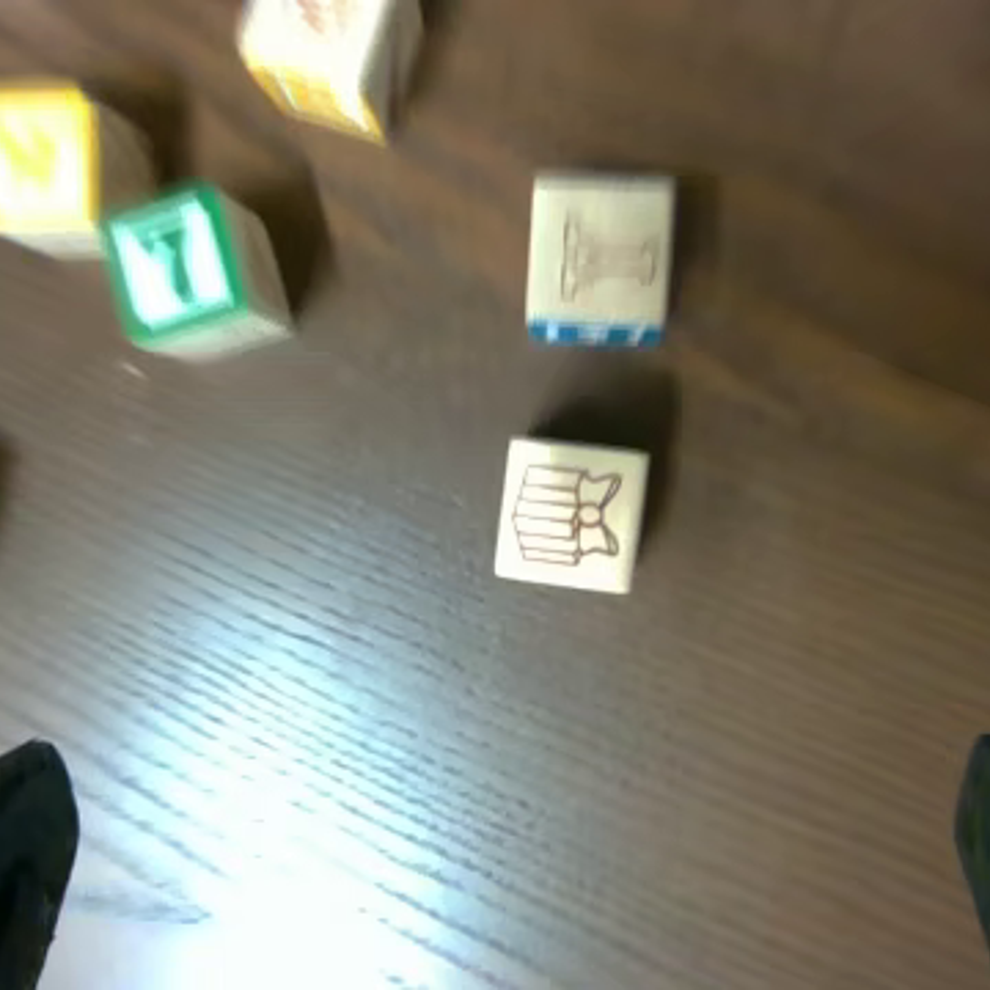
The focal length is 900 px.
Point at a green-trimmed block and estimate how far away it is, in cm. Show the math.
Location: (185, 246)
Endpoints: (170, 192), (217, 356)
Size in the image = sqrt((217 - 170)^2 + (356 - 192)^2) = 171 px
Real size: about 3.8 cm
Distance = focal length * real size / size in the image = 900 * 3.8 / 171 = 20.0 cm
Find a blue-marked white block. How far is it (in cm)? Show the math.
Location: (600, 215)
Endpoints: (532, 256), (669, 264)
Size in the image = sqrt((669 - 532)^2 + (264 - 256)^2) = 137 px
Real size: about 2.9 cm
Distance = focal length * real size / size in the image = 900 * 2.9 / 137 = 19.1 cm
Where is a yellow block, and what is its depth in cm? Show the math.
Location: (31, 155)
Endpoints: (30, 81), (30, 232)
Size in the image = 232 - 81 = 151 px
Real size: about 3.5 cm
Distance = focal length * real size / size in the image = 900 * 3.5 / 151 = 20.9 cm
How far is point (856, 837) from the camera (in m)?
0.217
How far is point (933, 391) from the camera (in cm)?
21.1
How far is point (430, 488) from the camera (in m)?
0.225
